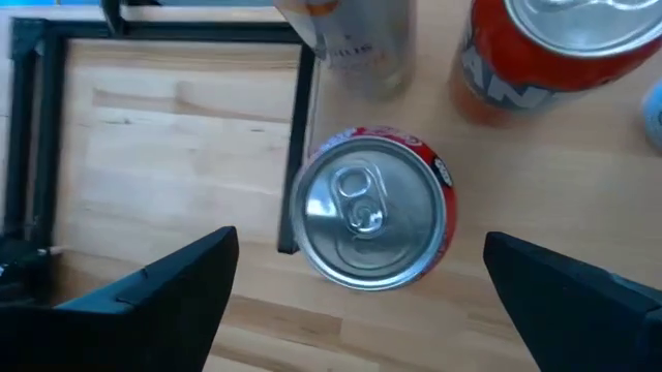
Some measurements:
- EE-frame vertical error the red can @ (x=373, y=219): Up by 4mm
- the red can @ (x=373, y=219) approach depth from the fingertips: 10mm
